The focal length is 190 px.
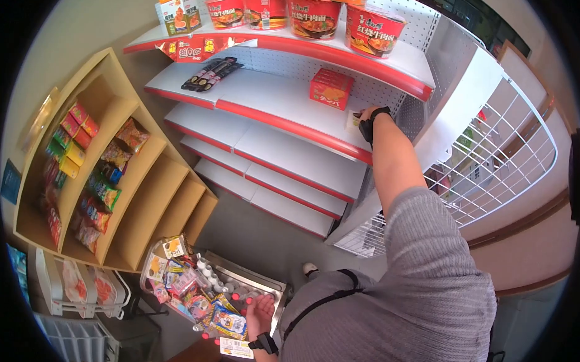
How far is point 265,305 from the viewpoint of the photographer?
529 millimetres

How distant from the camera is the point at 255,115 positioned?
26.78 inches

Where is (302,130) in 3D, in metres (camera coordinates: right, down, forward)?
(0.043, -0.175, 0.652)

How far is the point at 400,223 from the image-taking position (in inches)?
9.27

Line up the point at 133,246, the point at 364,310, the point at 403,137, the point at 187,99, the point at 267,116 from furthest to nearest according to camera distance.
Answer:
the point at 133,246 → the point at 187,99 → the point at 267,116 → the point at 403,137 → the point at 364,310

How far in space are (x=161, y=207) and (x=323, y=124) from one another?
3.449 feet

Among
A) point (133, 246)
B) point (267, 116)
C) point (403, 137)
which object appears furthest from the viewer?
point (133, 246)

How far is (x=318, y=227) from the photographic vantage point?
4.944 feet

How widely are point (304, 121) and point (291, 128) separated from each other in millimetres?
54

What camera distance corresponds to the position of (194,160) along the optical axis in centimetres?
157.4

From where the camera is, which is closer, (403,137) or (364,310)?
(364,310)

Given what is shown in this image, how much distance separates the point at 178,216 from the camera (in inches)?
48.28

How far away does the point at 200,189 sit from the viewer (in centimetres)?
135.4

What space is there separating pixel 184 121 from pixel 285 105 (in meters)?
0.80

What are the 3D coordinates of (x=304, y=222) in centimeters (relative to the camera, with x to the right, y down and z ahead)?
(11.9, 33.6, 152.1)

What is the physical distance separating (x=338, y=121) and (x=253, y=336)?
0.75 meters

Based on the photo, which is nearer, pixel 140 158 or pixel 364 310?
pixel 364 310

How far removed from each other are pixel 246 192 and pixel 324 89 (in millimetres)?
1157

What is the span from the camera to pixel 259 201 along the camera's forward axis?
157.7cm

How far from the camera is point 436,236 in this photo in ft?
0.61

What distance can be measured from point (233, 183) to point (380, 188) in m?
1.42

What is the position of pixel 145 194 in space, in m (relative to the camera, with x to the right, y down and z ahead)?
(-0.856, 0.085, 0.892)
